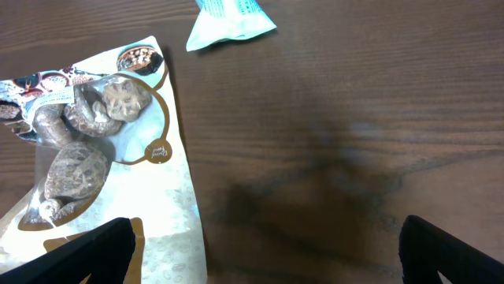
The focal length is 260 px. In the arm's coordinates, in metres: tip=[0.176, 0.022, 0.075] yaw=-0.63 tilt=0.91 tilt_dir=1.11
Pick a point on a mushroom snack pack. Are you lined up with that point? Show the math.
Mushroom snack pack: pixel (90, 110)
Spot straight below the gripper: (280, 246)
Error right in the image ≈ -0.153 m
Error up in the image ≈ 0.105 m
Image right, in the arm's axes = (cos(yaw), sin(yaw)) = (cos(-0.63), sin(-0.63)) = (0.808, -0.589)
Image up, in the arm's axes = (-sin(yaw), cos(yaw)) = (0.589, 0.808)
Move = error right · image right + error up · image up = -0.153 · (0.808, -0.589) + 0.105 · (0.589, 0.808) = (-0.062, 0.175) m
New position = tip + move = (0.176, 0.022) + (-0.062, 0.175) = (0.114, 0.197) m
Distance to move = √((-0.062)² + 0.175²) = 0.186 m
Lined up (within 0.02 m)? 0.186 ≥ 0.02, so no
